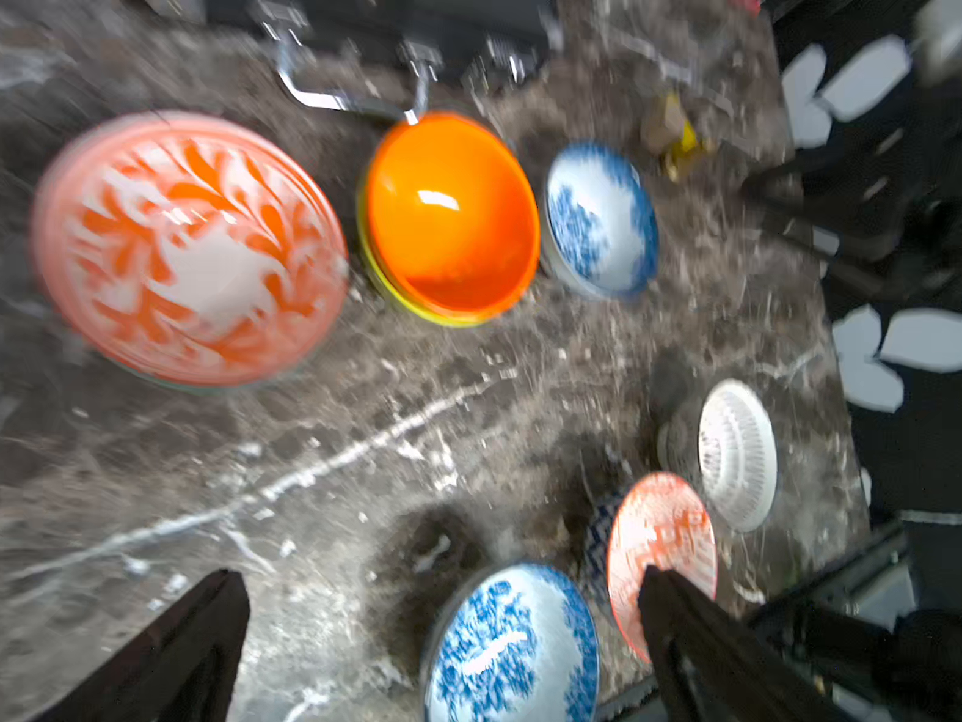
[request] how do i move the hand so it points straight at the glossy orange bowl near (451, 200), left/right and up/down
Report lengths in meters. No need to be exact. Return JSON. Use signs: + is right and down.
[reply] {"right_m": 0.01, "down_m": -0.05}
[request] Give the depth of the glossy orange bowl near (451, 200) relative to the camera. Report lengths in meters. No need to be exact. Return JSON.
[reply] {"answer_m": 0.27}
